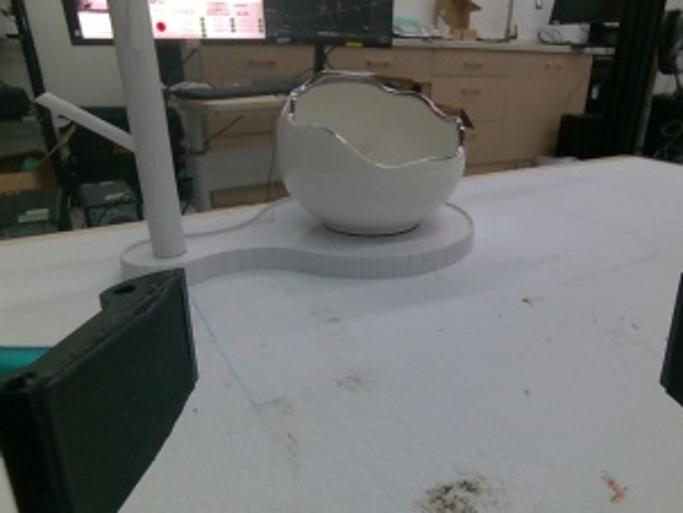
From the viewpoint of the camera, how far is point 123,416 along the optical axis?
2.70 inches

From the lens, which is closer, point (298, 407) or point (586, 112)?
point (298, 407)

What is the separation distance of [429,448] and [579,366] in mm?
95

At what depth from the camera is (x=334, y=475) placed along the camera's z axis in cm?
17.0

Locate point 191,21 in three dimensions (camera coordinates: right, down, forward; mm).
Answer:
(-482, -761, 1642)

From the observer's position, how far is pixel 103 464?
63mm

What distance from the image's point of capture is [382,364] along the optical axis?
23.2 centimetres

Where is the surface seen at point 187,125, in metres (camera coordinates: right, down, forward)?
(-0.523, -0.445, 1.733)

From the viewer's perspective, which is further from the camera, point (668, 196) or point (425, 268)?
point (668, 196)

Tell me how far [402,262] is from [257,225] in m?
0.12

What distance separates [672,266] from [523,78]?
2535 mm

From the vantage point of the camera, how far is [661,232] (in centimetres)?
41.0

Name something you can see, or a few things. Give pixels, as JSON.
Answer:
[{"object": "bowl", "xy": [370, 162]}]

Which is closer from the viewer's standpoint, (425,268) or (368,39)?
(425,268)

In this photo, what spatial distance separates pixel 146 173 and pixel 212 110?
1205mm

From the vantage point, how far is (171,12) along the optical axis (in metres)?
1.60

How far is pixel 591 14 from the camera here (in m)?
2.61

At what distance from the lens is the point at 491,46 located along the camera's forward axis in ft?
8.02
